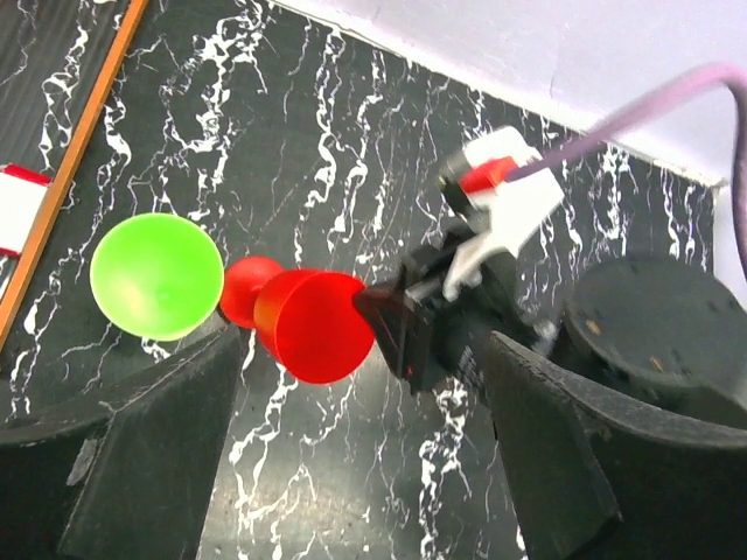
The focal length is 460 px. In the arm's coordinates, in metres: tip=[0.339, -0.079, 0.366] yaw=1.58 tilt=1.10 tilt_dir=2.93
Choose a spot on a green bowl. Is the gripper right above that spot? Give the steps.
Green bowl: at (156, 267)
Where the gripper would land: (227, 359)
Offset right in the picture: about -0.069 m
Offset up in the picture: about 0.063 m
Picture right, in the arm's axes = (cos(yaw), sin(yaw)) = (cos(1.58), sin(1.58)) = (-0.009, 1.000)
Picture up, in the arm's axes = (-sin(yaw), cos(yaw)) = (-1.000, -0.009)
Move = offset right * picture right + offset up * picture up = -0.069 * (-0.009, 1.000) + 0.063 * (-1.000, -0.009) = (-0.062, -0.070) m
Goal = tip + move = (0.339, -0.079) + (-0.062, -0.070) = (0.277, -0.149) m
Length of the move = sqrt((-0.062)^2 + (-0.070)^2) = 0.094 m
Lined up (within 0.02 m)? 0.094 >= 0.02, so no
